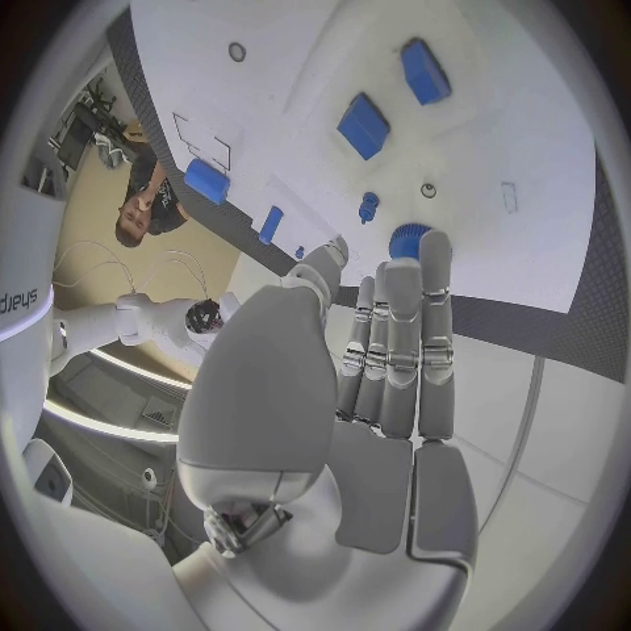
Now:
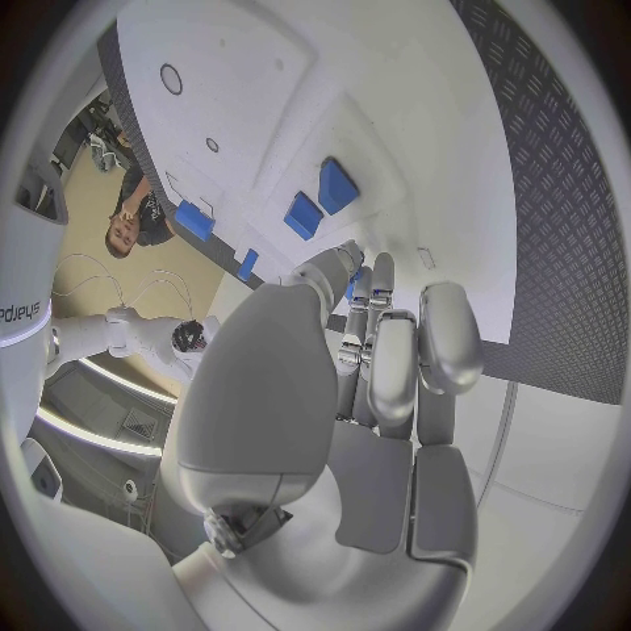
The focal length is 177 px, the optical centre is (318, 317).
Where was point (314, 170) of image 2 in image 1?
[391, 56]
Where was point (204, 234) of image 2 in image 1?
[218, 197]
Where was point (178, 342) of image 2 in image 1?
[192, 323]
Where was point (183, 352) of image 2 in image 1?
[198, 334]
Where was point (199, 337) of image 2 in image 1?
[215, 316]
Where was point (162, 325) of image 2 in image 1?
[175, 307]
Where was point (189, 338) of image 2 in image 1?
[205, 318]
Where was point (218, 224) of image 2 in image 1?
[234, 184]
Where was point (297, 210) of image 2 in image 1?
[360, 113]
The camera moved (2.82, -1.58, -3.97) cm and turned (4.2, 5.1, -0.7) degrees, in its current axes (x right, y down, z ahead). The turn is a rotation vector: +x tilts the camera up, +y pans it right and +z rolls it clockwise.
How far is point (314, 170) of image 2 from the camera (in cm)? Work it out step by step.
Same point in image 1: (391, 56)
Lens distortion: too large to triangulate
Depth ≈ 8.8 cm
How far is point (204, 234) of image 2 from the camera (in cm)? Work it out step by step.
Same point in image 1: (218, 197)
Lens distortion: too large to triangulate
Depth ≈ 23.0 cm
